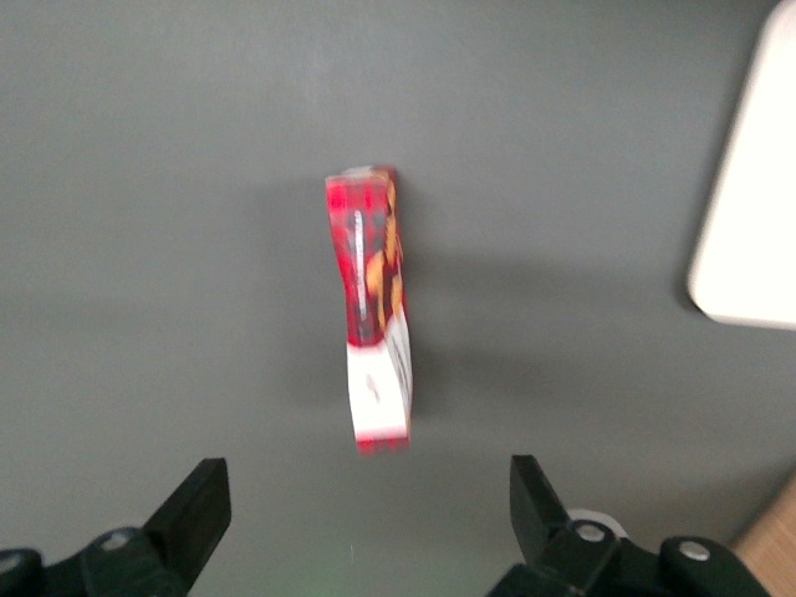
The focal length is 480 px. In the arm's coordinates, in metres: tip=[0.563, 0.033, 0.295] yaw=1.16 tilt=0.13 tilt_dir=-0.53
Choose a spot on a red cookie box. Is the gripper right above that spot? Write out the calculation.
Red cookie box: pixel (371, 311)
Where the gripper would land: (388, 288)
Error right in the picture: about -0.013 m
Error up in the picture: about -0.013 m
Picture right, in the arm's axes = (cos(yaw), sin(yaw)) = (cos(1.16), sin(1.16)) = (0.399, 0.917)
Picture up, in the arm's axes = (-sin(yaw), cos(yaw)) = (-0.917, 0.399)
Move = error right * picture right + error up * picture up = -0.013 * (0.399, 0.917) + (-0.013) * (-0.917, 0.399) = (0.007, -0.017) m
Target = tip + move = (0.563, 0.033) + (0.007, -0.017) = (0.570, 0.016) m
Distance to move = sqrt(0.007^2 + (-0.017)^2) = 0.018 m
Lined up (within 0.02 m)? 0.018 < 0.02, so yes
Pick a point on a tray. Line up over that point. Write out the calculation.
Tray: pixel (753, 198)
Where the gripper would land: (388, 288)
Error right in the picture: about 0.313 m
Error up in the picture: about 0.061 m
Picture right, in the arm's axes = (cos(yaw), sin(yaw)) = (cos(1.16), sin(1.16)) = (0.399, 0.917)
Picture up, in the arm's axes = (-sin(yaw), cos(yaw)) = (-0.917, 0.399)
Move = error right * picture right + error up * picture up = 0.313 * (0.399, 0.917) + 0.061 * (-0.917, 0.399) = (0.069, 0.311) m
Target = tip + move = (0.563, 0.033) + (0.069, 0.311) = (0.632, 0.344) m
Distance to move = sqrt(0.069^2 + 0.311^2) = 0.319 m
Lined up to begin with (within 0.02 m)? 0.319 >= 0.02, so no
